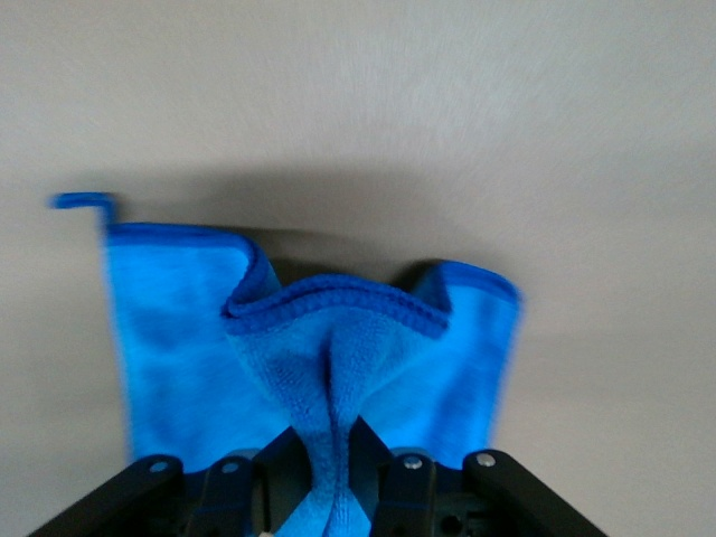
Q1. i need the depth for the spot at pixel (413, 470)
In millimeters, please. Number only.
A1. 103

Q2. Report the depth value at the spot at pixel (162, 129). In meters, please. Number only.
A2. 0.168

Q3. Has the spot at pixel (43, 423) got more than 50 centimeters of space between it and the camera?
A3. No.

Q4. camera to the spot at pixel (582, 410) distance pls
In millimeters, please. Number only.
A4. 203

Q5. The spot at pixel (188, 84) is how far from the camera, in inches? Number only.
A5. 6.4

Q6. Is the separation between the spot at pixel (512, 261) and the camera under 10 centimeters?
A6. No.

